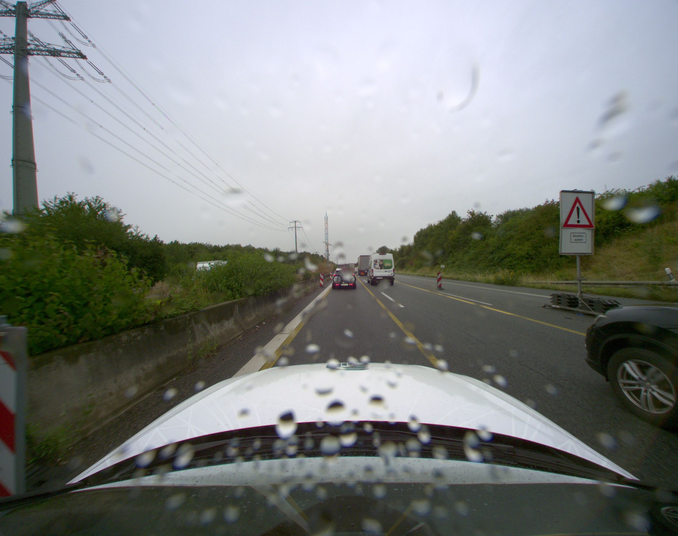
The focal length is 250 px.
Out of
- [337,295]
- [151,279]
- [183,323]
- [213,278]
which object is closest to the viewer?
[151,279]

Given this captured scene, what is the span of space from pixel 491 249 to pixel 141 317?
34.6 meters

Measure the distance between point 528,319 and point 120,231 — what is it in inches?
1259

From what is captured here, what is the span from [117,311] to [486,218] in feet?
145

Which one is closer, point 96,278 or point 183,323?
point 96,278

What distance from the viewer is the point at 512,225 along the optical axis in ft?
97.7

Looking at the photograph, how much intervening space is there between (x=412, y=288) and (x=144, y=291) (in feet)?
57.2

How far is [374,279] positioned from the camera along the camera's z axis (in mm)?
21398

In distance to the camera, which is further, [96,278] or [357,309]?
[357,309]

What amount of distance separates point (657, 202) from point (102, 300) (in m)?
32.1

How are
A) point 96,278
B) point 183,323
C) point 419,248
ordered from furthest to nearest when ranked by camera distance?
point 419,248
point 183,323
point 96,278

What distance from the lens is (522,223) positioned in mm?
29193

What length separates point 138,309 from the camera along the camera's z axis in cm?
321

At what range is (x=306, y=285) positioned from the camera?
49.4ft

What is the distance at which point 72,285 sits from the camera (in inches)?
103

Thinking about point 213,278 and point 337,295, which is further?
point 337,295

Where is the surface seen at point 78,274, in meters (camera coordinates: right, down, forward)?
(-2.95, 0.08, 2.82)

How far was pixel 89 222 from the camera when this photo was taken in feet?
77.4

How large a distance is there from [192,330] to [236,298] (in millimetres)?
2826

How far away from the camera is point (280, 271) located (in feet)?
31.6

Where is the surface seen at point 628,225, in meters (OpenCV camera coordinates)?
(23.26, -3.34, 20.75)

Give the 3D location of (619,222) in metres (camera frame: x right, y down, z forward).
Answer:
(21.30, -3.39, 19.62)

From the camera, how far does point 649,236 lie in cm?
1742
